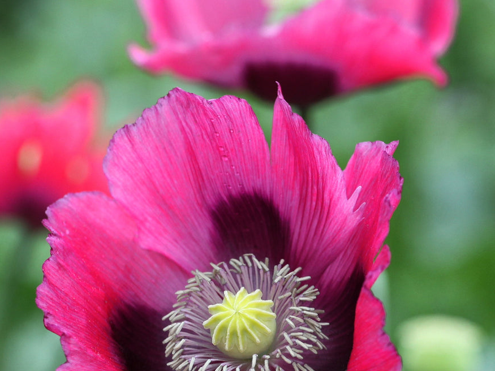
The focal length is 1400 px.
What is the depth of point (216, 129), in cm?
32.6
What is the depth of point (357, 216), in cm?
31.4
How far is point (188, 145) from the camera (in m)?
0.328
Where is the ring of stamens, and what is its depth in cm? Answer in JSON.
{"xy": [259, 366], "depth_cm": 34.6}
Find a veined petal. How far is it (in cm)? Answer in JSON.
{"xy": [107, 320], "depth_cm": 33.3}
